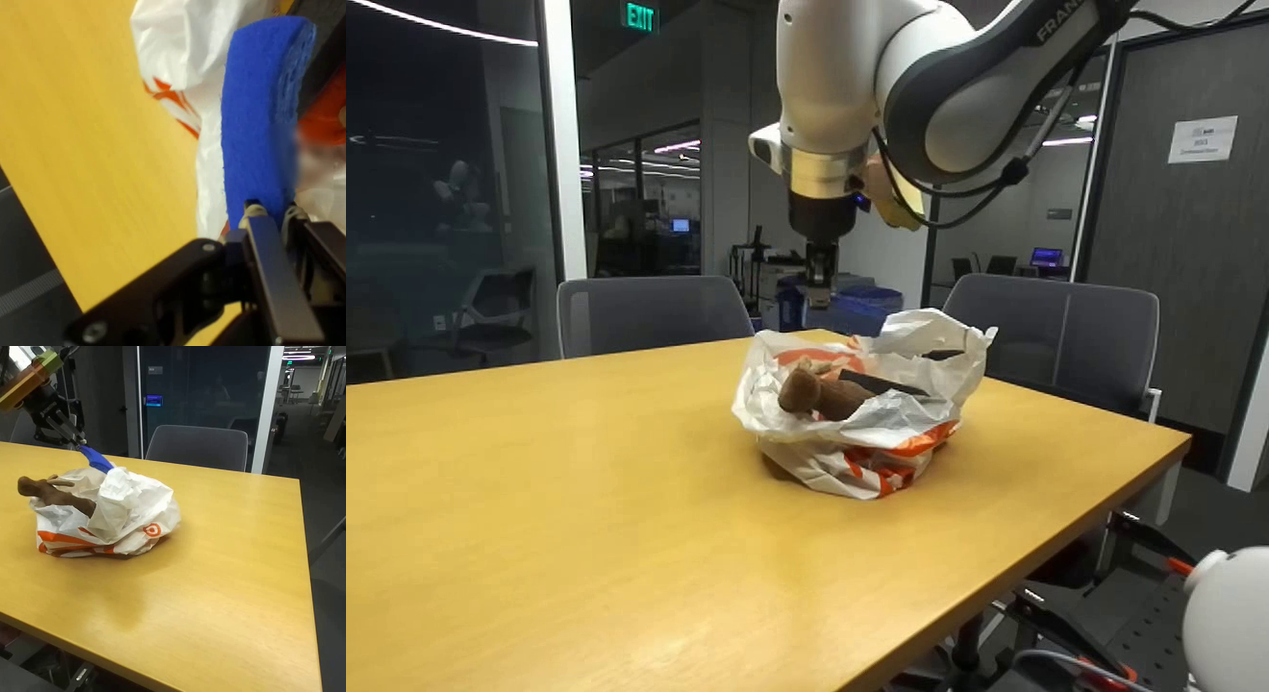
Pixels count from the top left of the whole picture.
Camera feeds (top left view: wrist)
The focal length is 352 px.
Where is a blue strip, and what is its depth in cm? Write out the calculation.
Position in the image: (256, 110)
Edge pixels: (222, 117), (295, 126)
Span in the image = √((295 − 222)² + (126 − 117)²) = 74 px
Real span ≈ 3.4 cm
Distance = focal length × real span / span in the image = 352 × 3.4 / 74 = 16.2 cm
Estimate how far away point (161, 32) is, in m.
0.272
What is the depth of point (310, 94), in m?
0.254
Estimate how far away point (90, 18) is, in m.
0.478
